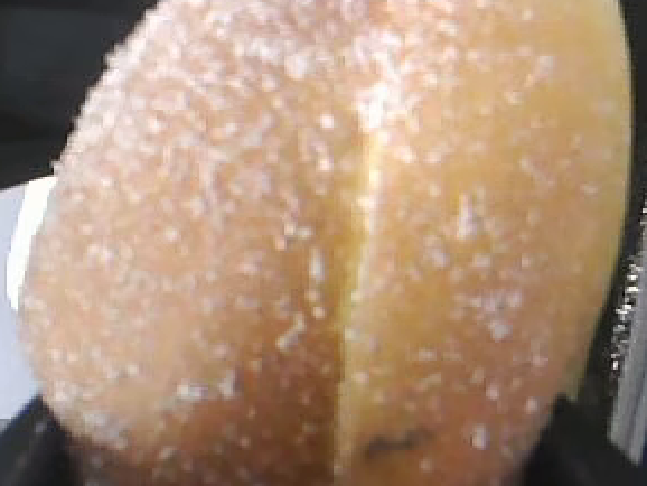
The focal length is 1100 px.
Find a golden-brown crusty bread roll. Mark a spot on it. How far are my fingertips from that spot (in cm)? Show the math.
Where the fingertips would meet: pixel (292, 460), depth ≈ 12.1 cm
Golden-brown crusty bread roll: pixel (325, 247), depth ≈ 9.4 cm
Ahead = object depth − fingertip depth = 9.4 − 12.1 = -2.7 cm
Right of the fingertips ≈ 0.3 cm
Down from the fingertips ≈ -2.4 cm
Straight-line distance = √(ahead² + right² + down²) = √((-2.7)² + 0.3² + (-2.4)²) = 3.6 cm
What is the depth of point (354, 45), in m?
0.10
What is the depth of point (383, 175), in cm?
9.3
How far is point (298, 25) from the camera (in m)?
0.10
